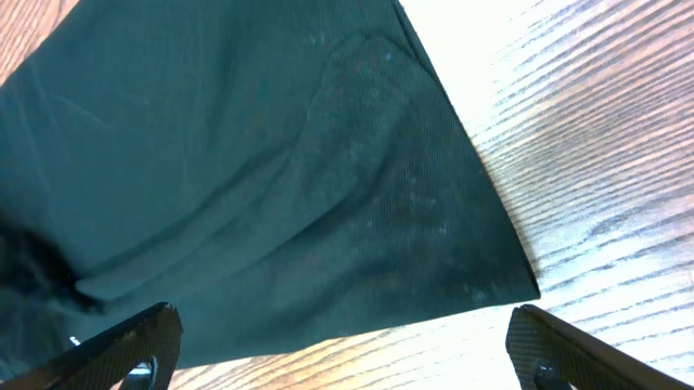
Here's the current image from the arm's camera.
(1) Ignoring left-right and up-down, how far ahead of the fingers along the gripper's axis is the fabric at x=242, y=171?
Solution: 14 cm.
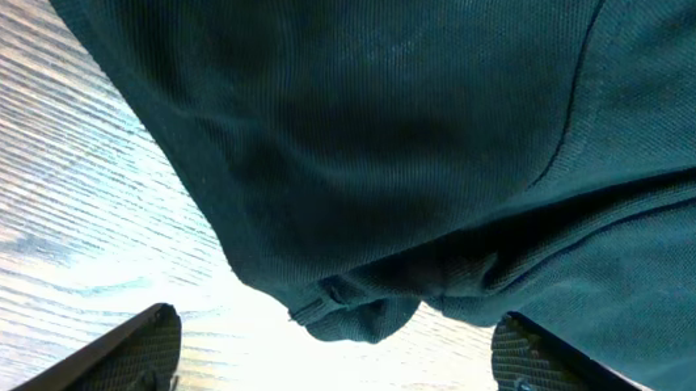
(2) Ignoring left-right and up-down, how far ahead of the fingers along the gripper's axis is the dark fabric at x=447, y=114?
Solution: 3 cm.
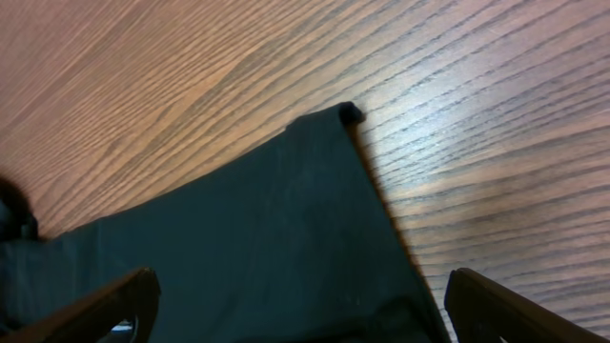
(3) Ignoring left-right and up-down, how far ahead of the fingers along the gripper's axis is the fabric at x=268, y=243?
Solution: 10 cm.
